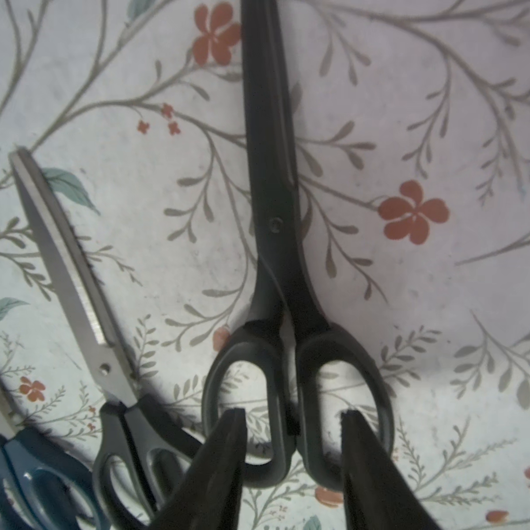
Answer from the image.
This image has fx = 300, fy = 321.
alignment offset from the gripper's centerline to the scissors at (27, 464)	Left 0.125m and down 0.056m.
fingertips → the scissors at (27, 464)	0.139m.
